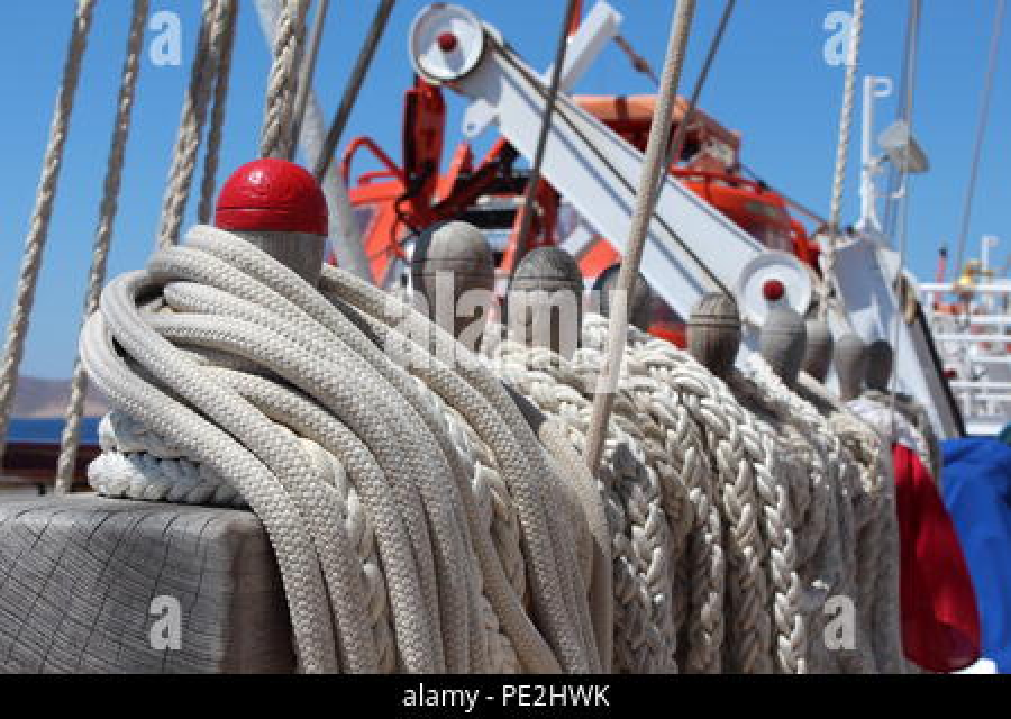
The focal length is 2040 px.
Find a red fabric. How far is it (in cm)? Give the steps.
Position in the image: (933, 574)
Edges: (906, 448), (951, 670)
Apparent size = sqrt((951 - 906)^2 + (670 - 448)^2) = 227 px
Actual size: about 40.0 cm
Distance from the camera = focal length * actual size / apparent size = 2040 * 40.0 / 227 = 359.5 cm
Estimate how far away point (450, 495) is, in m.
1.943
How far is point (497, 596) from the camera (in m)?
2.008
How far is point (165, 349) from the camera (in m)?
1.938
